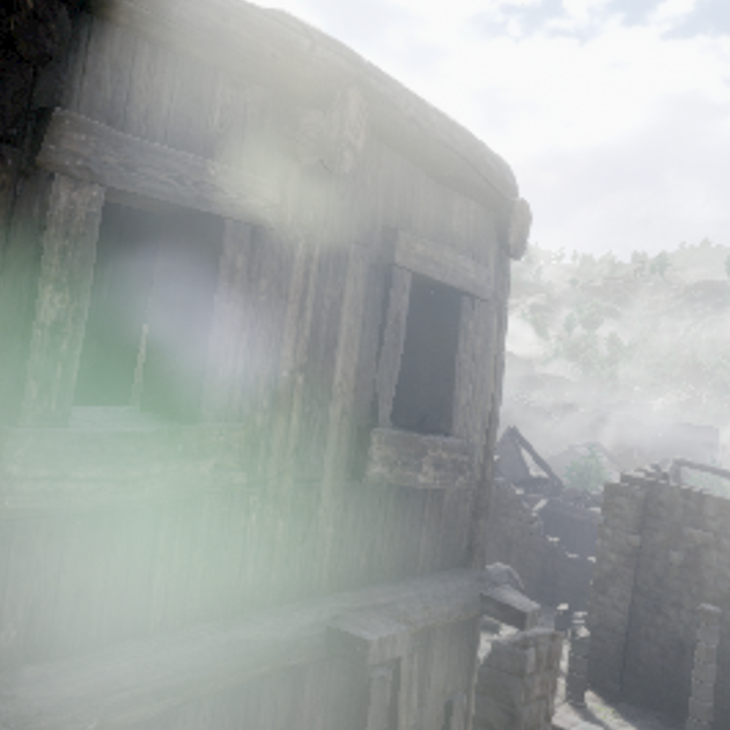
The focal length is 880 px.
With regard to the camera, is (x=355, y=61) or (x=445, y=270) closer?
(x=355, y=61)

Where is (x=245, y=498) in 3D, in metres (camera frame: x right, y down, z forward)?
(-0.58, 0.60, 4.18)

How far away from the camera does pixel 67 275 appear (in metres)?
3.10

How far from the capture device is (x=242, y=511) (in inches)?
165

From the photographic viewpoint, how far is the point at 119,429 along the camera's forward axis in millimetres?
3411

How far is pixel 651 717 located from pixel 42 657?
2959 cm

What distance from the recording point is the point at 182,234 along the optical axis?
3.93m

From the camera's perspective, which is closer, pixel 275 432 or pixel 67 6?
pixel 67 6

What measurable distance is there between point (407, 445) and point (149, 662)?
2114 millimetres

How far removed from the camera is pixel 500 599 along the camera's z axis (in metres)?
6.19

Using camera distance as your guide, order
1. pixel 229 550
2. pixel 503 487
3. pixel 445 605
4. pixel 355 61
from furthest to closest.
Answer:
pixel 503 487 → pixel 445 605 → pixel 355 61 → pixel 229 550

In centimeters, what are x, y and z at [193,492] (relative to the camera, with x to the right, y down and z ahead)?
(-74, 53, 376)

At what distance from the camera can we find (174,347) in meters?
3.89

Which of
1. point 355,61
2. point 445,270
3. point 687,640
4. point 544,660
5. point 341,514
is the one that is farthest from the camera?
point 687,640

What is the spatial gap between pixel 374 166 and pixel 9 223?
94.5 inches

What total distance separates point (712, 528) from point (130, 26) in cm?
2977

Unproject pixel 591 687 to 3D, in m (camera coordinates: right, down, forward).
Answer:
(7.00, 10.11, 31.21)

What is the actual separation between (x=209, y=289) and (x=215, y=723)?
1.93 m

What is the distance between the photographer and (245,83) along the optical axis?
389cm

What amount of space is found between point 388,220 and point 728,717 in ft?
94.5

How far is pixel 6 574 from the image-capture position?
10.2ft

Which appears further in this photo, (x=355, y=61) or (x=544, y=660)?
(x=544, y=660)

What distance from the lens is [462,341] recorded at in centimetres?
584
